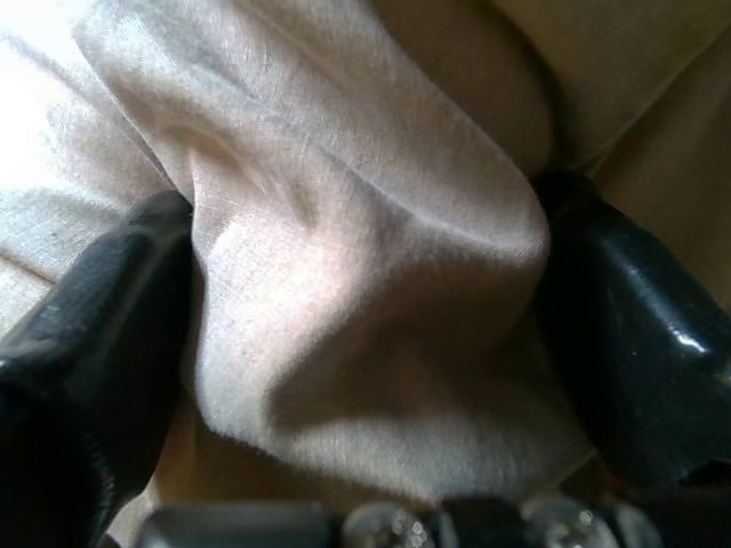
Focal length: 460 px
The distance from the camera to the point at column 601, row 297 comes out to 2.6 inches.
The point at column 62, row 97 lies at roughly 3.5 inches from the camera.
From the lens, the point at column 474, row 287 is about 2.4 inches away.
